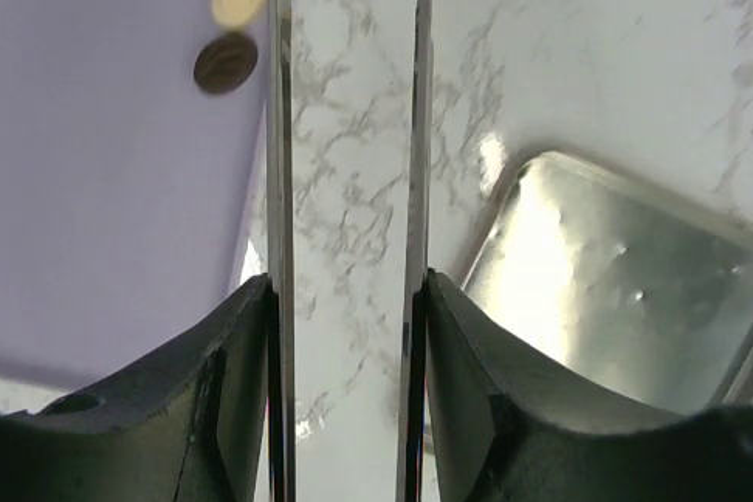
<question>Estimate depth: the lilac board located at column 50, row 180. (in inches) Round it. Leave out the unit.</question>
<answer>13</answer>
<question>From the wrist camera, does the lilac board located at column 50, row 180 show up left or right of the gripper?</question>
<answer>left</answer>
